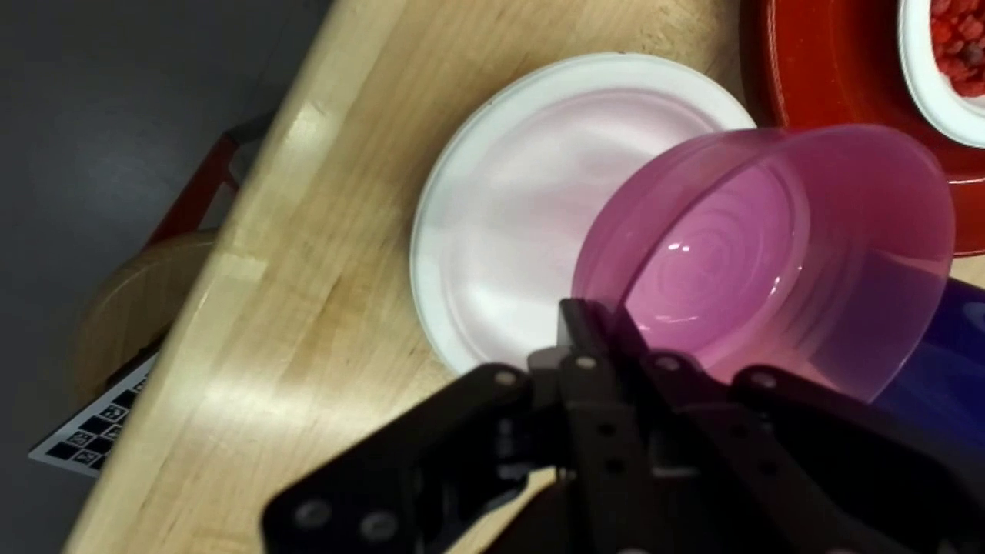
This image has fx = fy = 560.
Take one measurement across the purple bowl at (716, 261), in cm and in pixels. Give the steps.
True span: about 11.1 cm
Edge pixels: (590, 227), (948, 273)
Apparent span = sqrt((948 - 590)^2 + (273 - 227)^2) = 361 px
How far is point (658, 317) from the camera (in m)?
0.208
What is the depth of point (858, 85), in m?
0.227
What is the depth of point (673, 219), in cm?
14.1
